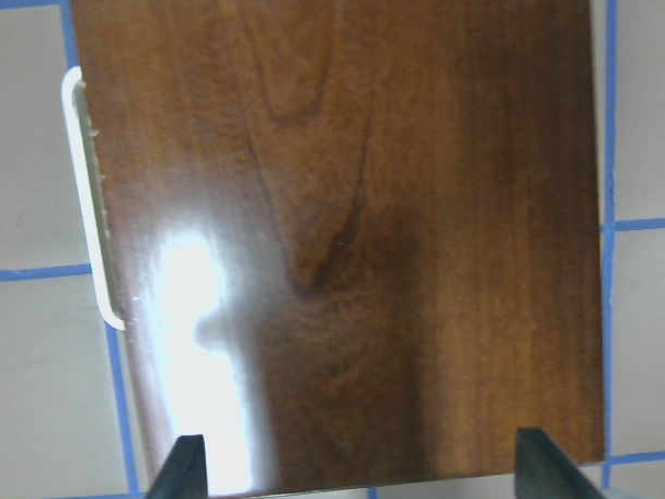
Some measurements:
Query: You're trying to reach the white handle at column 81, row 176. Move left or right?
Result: left
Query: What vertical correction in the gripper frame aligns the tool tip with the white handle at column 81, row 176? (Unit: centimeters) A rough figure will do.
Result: 9 up
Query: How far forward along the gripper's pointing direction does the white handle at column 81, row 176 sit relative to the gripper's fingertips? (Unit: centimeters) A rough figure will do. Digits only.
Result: 20
